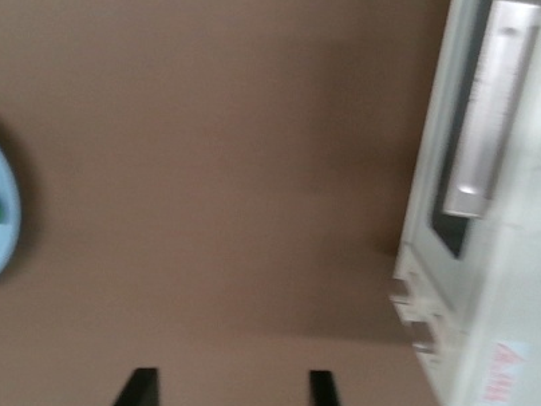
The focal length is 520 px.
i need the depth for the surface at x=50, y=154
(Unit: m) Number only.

0.504

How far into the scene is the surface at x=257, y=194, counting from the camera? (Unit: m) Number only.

0.523

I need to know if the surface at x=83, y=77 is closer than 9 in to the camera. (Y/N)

N

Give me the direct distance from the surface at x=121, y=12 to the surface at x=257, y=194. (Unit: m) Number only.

0.211

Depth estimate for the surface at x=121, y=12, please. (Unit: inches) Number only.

18.3

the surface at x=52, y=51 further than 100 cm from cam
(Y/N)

N

